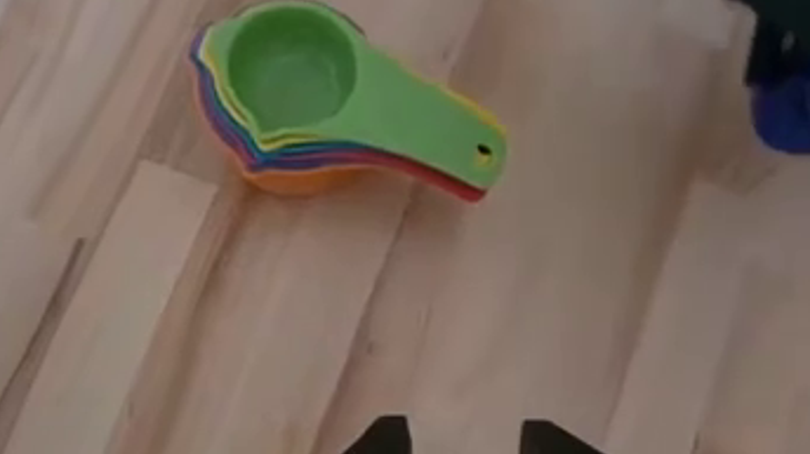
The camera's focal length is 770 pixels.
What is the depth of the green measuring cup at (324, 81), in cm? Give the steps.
Actual size ≈ 12.8 cm
Edges: (202, 58), (489, 112)
Apparent size = sqrt((489 - 202)^2 + (112 - 58)^2) = 292 px
Distance from the camera = focal length * actual size / apparent size = 770 * 12.8 / 292 = 33.8 cm
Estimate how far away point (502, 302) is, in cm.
39.7
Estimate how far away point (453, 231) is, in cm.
39.9
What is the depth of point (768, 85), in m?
0.360
